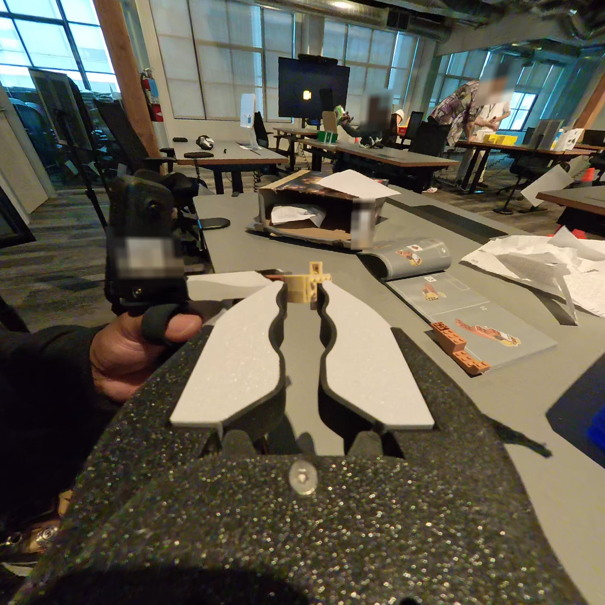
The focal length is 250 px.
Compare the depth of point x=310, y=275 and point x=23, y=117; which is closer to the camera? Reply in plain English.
Point x=310, y=275 is closest.

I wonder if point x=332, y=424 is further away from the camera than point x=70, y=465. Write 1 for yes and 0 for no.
0

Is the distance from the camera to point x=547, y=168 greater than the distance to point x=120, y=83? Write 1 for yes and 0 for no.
1

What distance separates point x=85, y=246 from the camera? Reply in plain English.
2.21 metres, roughly.

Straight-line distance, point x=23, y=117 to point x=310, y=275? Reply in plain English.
About 5.24 metres, straight-line.

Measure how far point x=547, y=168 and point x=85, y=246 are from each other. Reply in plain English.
~5.74 metres

